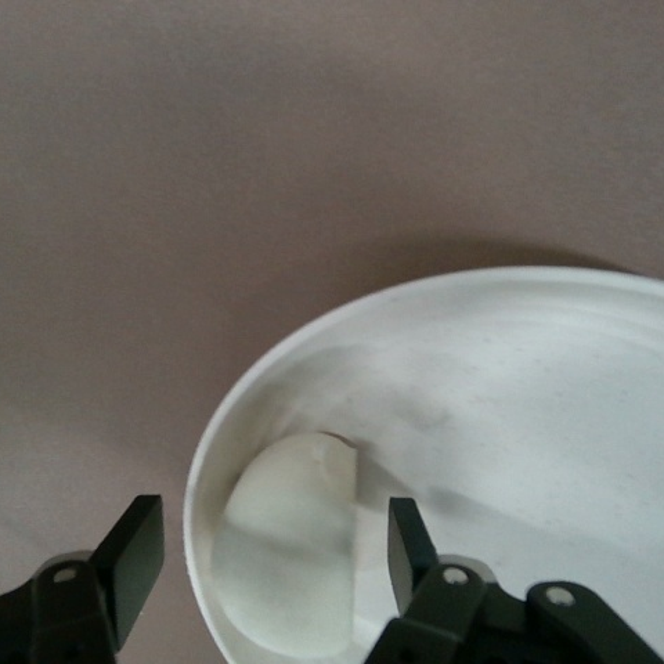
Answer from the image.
<question>Are my finger tips less than 8.2 in off from the plate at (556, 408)?</question>
<answer>Yes.</answer>
